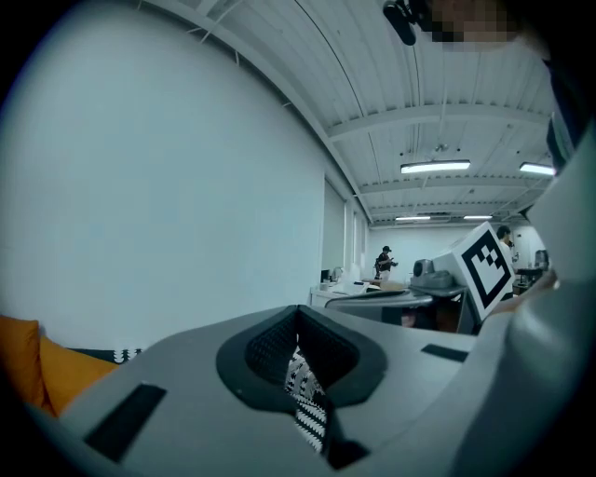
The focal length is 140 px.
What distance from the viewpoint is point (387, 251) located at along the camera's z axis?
4006 mm

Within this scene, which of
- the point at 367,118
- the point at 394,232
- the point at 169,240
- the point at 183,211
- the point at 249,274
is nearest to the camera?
the point at 169,240

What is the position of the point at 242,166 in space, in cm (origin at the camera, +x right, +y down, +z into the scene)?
(-36.0, -48.9, 85.6)

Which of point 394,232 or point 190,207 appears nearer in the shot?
point 190,207

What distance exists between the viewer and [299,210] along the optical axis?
1.39 m

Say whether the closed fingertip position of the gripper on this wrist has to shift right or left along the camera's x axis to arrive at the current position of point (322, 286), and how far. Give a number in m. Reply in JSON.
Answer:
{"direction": "right", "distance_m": 0.295}

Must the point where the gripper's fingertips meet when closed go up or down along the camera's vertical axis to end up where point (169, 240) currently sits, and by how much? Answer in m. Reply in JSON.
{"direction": "up", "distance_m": 0.043}

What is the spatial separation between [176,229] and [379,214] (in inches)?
207.28

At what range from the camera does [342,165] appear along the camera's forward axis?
2204 millimetres

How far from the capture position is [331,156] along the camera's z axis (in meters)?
2.23

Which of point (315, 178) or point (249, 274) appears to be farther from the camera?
point (315, 178)

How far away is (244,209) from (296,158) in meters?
0.90

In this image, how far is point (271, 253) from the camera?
3.494 ft

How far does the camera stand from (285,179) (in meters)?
1.22

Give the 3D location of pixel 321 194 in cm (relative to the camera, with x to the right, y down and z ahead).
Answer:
(34.8, -60.1, 183.9)

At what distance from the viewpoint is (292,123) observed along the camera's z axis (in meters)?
1.34

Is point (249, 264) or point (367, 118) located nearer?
point (249, 264)

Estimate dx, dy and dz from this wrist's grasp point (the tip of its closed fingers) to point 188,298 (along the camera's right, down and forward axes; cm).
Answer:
(-54.5, 24.8, 46.3)

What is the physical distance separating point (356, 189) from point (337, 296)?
2.58 m

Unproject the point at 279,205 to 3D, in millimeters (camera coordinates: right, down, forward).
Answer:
(-136, -278, 1157)

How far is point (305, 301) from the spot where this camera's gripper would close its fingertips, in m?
1.48

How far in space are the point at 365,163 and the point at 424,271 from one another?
2.90 metres

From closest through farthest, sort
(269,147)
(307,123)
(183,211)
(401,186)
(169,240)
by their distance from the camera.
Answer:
(169,240)
(183,211)
(269,147)
(307,123)
(401,186)

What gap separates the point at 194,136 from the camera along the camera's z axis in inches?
22.66

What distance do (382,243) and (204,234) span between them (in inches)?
221.41

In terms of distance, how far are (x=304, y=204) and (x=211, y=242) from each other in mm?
1035

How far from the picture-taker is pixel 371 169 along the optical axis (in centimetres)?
249.0
